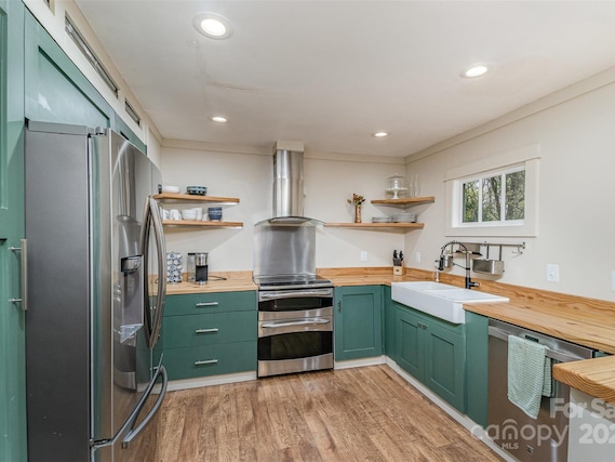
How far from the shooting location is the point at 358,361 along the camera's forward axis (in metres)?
3.13

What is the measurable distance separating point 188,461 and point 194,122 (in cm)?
252

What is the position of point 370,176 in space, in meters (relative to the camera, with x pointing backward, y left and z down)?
(-3.79, -0.80, -0.68)

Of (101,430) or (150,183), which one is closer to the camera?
(101,430)

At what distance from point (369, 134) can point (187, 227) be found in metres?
2.10

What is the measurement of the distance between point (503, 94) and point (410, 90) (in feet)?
2.19

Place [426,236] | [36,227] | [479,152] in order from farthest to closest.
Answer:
[426,236] > [479,152] > [36,227]

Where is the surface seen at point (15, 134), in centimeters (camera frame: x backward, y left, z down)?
(-93, 88, -29)

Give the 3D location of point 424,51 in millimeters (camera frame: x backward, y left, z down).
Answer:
(-1586, -626, -958)

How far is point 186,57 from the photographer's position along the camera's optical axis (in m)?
1.69

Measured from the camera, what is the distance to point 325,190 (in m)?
3.65

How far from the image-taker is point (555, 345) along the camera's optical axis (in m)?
1.50

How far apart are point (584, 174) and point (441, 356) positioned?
5.19 feet

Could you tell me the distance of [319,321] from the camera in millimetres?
2970

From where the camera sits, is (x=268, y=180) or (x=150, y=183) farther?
(x=268, y=180)

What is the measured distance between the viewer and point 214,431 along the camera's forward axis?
2118 mm

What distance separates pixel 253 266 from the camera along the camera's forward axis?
3.41 meters

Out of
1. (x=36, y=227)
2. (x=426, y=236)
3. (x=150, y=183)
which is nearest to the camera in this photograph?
(x=36, y=227)

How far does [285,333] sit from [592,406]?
2364 millimetres

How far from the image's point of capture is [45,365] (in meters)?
0.98

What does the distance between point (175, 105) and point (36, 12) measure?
1.29m

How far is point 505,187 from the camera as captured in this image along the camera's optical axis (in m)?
2.53

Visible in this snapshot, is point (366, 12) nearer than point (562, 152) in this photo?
Yes
